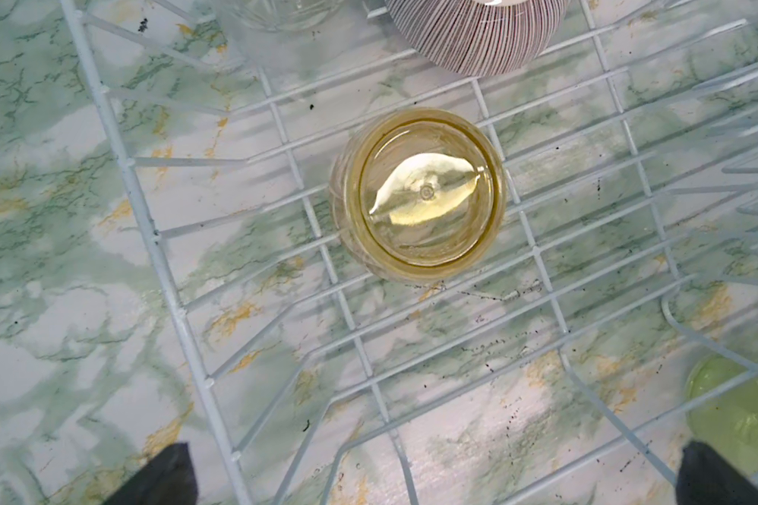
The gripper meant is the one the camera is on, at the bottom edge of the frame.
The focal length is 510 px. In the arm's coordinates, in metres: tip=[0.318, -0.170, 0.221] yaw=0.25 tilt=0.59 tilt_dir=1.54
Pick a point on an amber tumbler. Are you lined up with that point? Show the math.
Amber tumbler: pixel (418, 195)
Where the gripper would land: (363, 306)
Gap right in the picture ≈ 0.014 m
Gap up in the picture ≈ 0.054 m
Picture right, in the arm's axes = (cos(yaw), sin(yaw)) = (cos(0.25), sin(0.25)) = (0.969, 0.247)
Picture up, in the arm's axes = (-sin(yaw), cos(yaw)) = (-0.247, 0.969)
Move = gap right × picture right + gap up × picture up = 0.014 × (0.969, 0.247) + 0.054 × (-0.247, 0.969) = (0.000, 0.056) m
New position = tip + move = (0.318, -0.170) + (0.000, 0.056) = (0.318, -0.114) m
Distance to move = √(0.000² + 0.056²) = 0.056 m
Lined up (within 0.02 m)? 0.056 ≥ 0.02, so no
